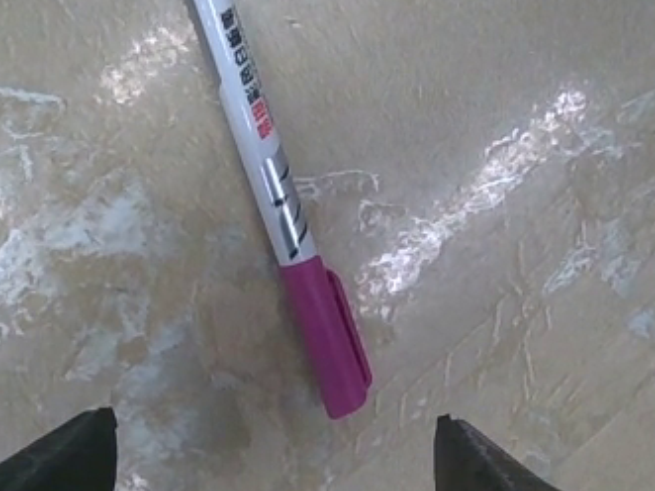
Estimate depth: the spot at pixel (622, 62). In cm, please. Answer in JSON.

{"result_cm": 20.4}

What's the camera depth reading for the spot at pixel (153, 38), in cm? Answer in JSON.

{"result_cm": 18.7}

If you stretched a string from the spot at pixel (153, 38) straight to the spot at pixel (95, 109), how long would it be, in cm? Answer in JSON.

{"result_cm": 2.2}

